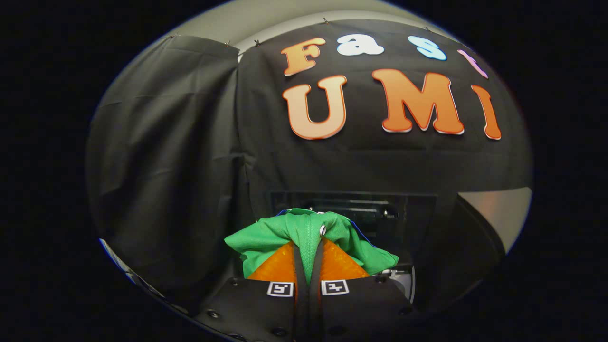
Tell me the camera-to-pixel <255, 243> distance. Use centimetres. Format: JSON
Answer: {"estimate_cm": 13.1}
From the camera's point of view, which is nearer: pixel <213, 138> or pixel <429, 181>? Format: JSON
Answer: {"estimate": "pixel <429, 181>"}
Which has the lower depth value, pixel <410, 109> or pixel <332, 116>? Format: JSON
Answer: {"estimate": "pixel <410, 109>"}
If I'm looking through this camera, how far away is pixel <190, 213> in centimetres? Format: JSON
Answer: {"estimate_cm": 59.9}
